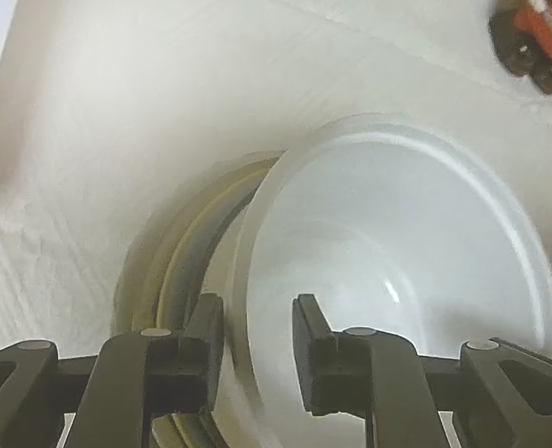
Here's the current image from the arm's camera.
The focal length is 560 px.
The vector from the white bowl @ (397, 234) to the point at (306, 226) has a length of 38 millimetres.
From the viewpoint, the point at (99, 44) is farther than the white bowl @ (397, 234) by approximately 63 millimetres.
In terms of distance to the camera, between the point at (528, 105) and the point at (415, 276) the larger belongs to the point at (528, 105).
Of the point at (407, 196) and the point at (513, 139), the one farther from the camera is the point at (513, 139).
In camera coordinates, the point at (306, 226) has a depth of 211 millimetres.
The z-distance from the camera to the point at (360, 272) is 225 millimetres.
